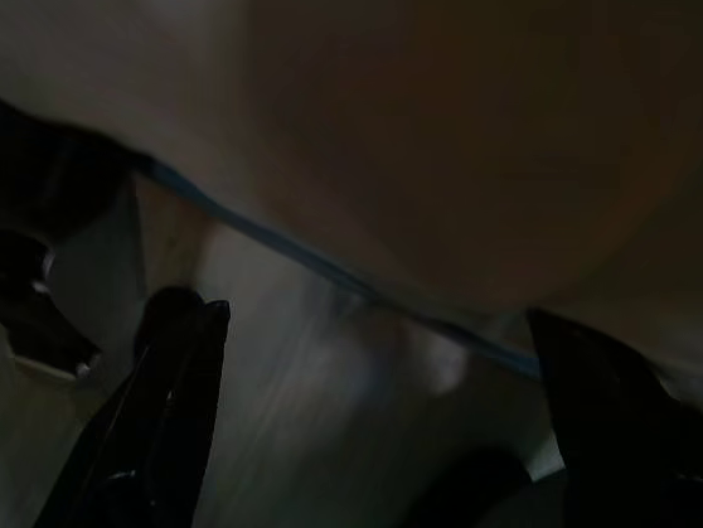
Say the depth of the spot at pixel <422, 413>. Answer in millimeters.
525 millimeters
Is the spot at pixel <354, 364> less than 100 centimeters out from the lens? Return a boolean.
true
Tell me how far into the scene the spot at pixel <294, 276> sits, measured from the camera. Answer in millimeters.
550 millimeters
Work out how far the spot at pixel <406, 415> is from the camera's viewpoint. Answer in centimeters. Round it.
53 centimeters
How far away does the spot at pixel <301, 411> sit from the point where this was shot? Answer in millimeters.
540 millimeters
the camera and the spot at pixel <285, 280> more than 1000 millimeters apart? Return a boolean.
false
